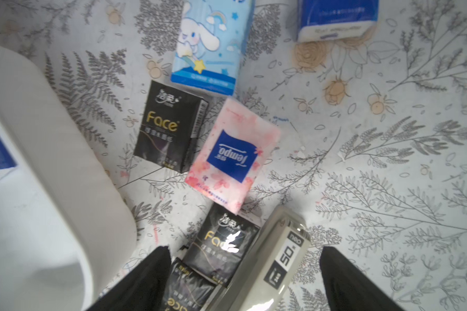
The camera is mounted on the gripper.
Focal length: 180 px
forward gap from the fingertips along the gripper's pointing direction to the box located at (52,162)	5 cm
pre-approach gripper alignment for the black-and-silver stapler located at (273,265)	right 2 cm, down 4 cm
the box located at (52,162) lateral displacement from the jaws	left 14 cm
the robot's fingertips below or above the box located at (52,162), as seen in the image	below
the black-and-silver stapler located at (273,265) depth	13 cm
